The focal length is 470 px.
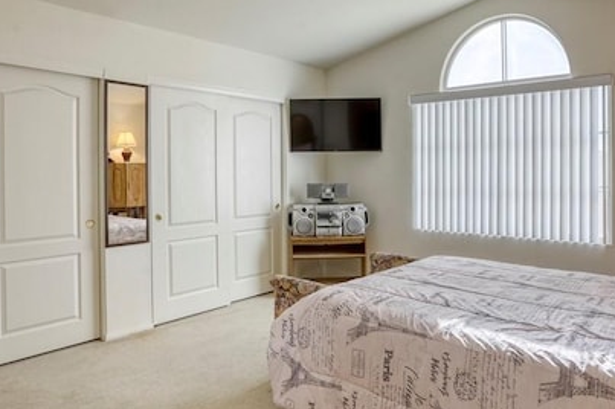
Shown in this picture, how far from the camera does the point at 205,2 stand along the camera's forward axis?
3.52 metres

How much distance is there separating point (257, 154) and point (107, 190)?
1473mm

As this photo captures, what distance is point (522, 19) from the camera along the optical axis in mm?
3785

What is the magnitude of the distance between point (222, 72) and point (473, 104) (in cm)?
231

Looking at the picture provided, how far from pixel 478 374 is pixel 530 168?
258cm

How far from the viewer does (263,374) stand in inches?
119

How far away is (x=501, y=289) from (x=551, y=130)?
1887 mm

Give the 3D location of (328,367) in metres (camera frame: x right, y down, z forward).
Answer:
(0.11, 0.75, 2.23)

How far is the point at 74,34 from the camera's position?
11.4ft

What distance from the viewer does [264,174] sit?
4847 millimetres

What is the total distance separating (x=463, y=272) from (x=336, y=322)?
98cm

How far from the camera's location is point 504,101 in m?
3.90

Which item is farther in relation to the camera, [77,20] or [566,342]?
[77,20]

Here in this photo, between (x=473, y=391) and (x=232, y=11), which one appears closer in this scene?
(x=473, y=391)

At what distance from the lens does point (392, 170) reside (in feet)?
15.5

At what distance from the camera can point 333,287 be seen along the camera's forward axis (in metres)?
2.47

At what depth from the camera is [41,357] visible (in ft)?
11.4

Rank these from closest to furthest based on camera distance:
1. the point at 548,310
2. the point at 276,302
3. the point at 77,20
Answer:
the point at 548,310 → the point at 276,302 → the point at 77,20

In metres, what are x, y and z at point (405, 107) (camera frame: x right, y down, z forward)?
(0.98, -0.97, 4.56)

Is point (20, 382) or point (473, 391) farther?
point (20, 382)

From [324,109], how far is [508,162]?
191 centimetres

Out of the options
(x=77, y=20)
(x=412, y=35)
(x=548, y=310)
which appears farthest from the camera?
(x=412, y=35)

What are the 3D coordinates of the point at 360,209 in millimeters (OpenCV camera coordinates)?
(549, 46, 4689)
